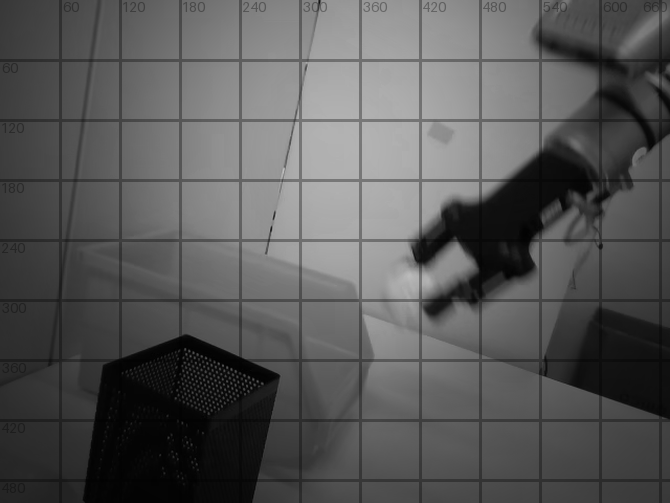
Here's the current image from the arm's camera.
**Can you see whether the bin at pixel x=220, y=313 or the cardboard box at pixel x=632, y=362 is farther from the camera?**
The cardboard box.

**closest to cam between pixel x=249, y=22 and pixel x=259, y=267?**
Pixel x=259, y=267.

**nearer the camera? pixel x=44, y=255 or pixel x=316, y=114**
Pixel x=44, y=255.

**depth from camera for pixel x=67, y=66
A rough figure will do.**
467 mm.

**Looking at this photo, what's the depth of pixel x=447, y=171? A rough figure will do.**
832 mm.

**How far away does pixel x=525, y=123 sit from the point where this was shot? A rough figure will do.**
794 mm.

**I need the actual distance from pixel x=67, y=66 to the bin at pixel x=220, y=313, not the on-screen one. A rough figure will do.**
211 mm.

